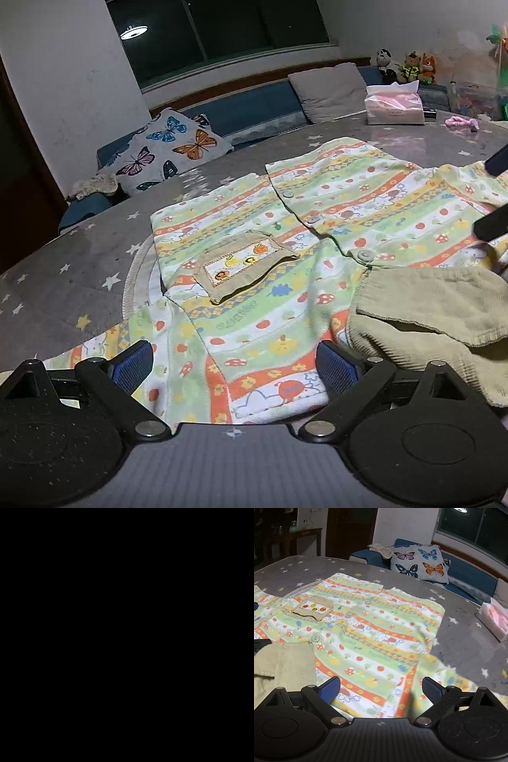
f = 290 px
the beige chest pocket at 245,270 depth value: 24.3 centimetres
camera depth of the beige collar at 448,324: 14.1 centimetres
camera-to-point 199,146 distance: 144.4 centimetres
